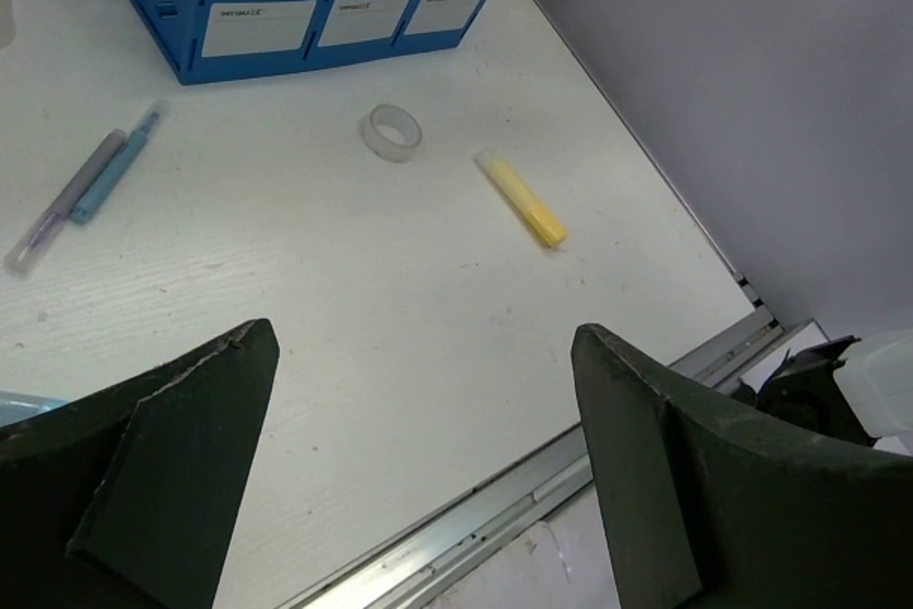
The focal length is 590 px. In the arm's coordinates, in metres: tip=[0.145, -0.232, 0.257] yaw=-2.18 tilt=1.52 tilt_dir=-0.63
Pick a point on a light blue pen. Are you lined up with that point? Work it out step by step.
Light blue pen: at (139, 139)
Where the gripper would land, going straight down: (223, 525)
Error right in the picture ≈ -0.115 m
Error up in the picture ≈ 0.238 m
Picture right, in the arm's axes = (cos(yaw), sin(yaw)) = (cos(-2.18), sin(-2.18)) = (-0.572, -0.820)
Picture up, in the arm's axes = (-sin(yaw), cos(yaw)) = (0.820, -0.572)
Move = error right · picture right + error up · picture up = -0.115 · (-0.572, -0.820) + 0.238 · (0.820, -0.572) = (0.261, -0.042) m
New position = tip + move = (0.145, -0.232) + (0.261, -0.042) = (0.406, -0.274) m
Distance to move = √(0.261² + (-0.042)²) = 0.264 m
Lined up (within 0.02 m)? 0.264 ≥ 0.02, so no
